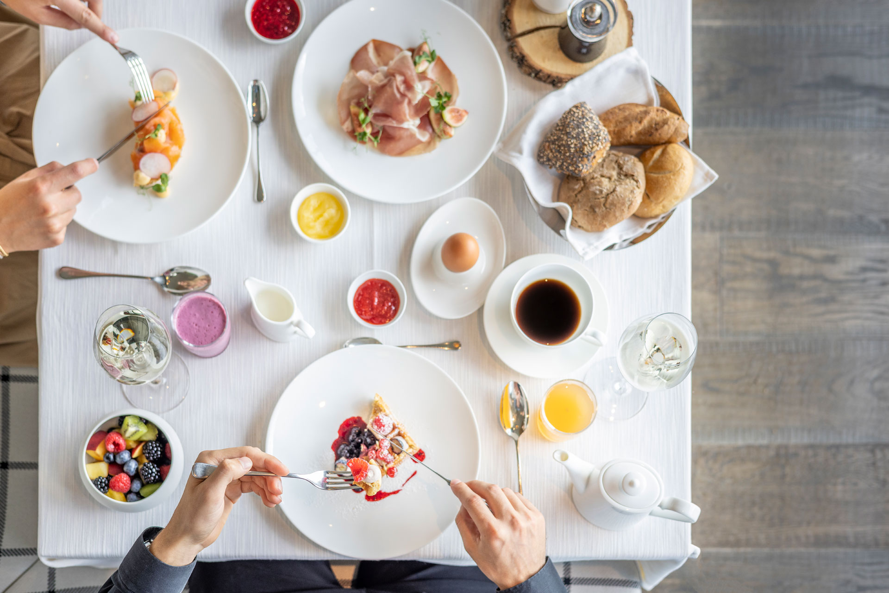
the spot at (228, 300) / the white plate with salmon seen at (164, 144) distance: 0.200m
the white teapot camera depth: 0.797m
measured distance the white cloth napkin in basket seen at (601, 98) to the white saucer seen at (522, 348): 0.325m
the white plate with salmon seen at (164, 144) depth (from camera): 0.838m
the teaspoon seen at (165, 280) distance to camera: 0.851m
